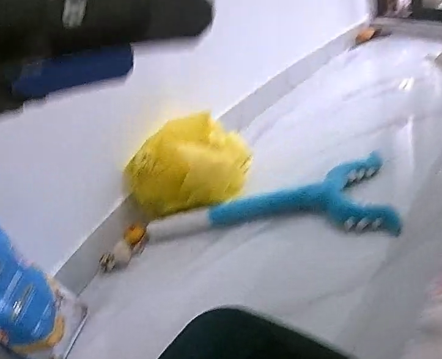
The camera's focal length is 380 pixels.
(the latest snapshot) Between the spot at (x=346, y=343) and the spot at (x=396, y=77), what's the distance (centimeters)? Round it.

120 centimeters

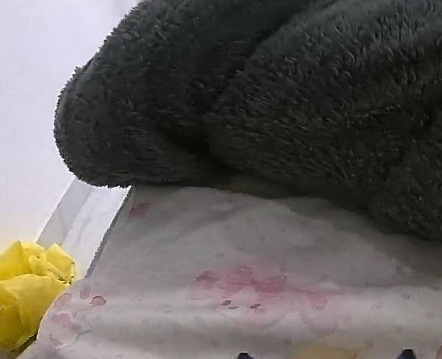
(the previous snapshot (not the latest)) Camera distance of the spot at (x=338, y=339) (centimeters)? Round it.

I'd say 59 centimeters.

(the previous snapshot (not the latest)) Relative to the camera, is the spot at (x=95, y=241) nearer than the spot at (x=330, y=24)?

Yes.

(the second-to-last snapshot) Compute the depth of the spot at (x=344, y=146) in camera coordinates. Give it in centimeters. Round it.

The camera is 107 centimeters from the spot at (x=344, y=146).

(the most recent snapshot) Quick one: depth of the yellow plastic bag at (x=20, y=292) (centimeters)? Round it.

Close to 88 centimeters.

